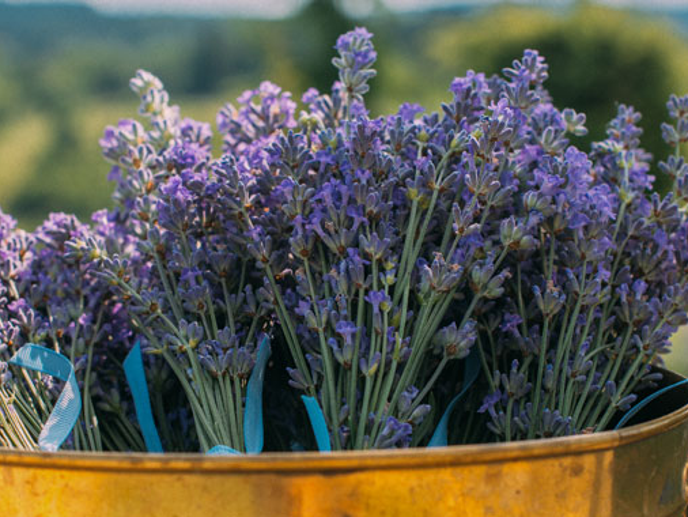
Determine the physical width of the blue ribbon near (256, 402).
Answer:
About 0.9 cm
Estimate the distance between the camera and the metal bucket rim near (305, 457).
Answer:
About 51.5 cm
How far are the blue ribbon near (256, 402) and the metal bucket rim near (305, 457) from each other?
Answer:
About 11.3 cm
